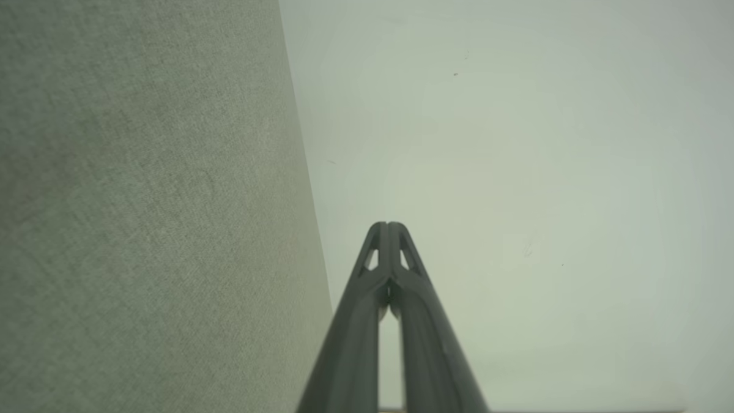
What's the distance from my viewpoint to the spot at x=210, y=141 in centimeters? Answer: The spot at x=210, y=141 sits about 20.4 centimeters away.
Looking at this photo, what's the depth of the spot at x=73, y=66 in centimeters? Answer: Its depth is about 11.7 centimeters.
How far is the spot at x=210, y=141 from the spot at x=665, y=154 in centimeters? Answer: I get 77.4 centimeters.
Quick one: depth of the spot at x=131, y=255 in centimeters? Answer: Close to 14.5 centimeters.
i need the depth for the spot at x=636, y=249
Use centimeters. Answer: Roughly 65.8 centimeters.
